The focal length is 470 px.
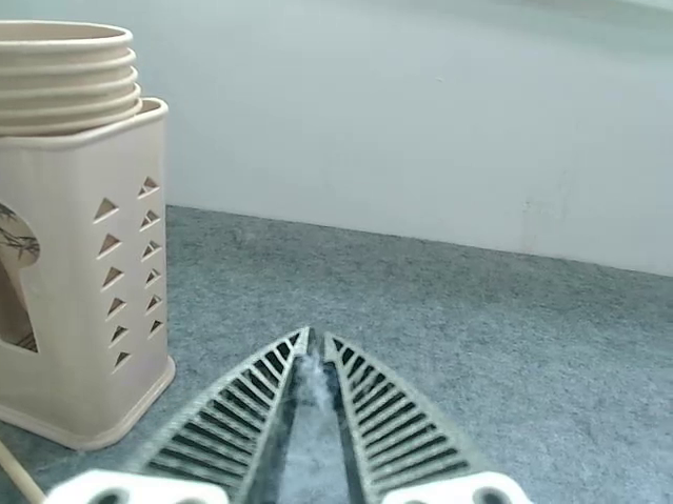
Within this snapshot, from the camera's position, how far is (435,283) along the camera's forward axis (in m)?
0.414

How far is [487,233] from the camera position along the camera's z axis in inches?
19.05

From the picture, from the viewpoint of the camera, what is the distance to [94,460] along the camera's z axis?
23.2 cm

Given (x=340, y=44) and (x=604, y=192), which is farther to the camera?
(x=604, y=192)

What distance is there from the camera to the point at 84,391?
0.722ft

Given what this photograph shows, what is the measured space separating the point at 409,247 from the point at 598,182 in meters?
0.192

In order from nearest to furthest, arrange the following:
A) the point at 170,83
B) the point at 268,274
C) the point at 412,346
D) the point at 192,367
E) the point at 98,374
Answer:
the point at 98,374
the point at 192,367
the point at 412,346
the point at 268,274
the point at 170,83

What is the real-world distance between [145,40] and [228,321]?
25.4 centimetres

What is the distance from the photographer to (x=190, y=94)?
1.405 ft

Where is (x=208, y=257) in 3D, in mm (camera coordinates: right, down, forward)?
(-108, 4, 402)

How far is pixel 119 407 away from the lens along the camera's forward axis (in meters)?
0.239

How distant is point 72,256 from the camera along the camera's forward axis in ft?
0.601

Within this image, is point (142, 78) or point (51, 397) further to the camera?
point (142, 78)

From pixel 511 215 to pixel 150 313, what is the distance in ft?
1.188

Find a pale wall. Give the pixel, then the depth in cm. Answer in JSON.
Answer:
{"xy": [420, 125], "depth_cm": 43.4}

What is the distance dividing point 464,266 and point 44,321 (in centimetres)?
34.8

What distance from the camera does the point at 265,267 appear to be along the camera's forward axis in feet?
1.314

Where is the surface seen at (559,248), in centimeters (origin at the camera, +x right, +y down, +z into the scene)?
(23.2, -0.3, 48.9)
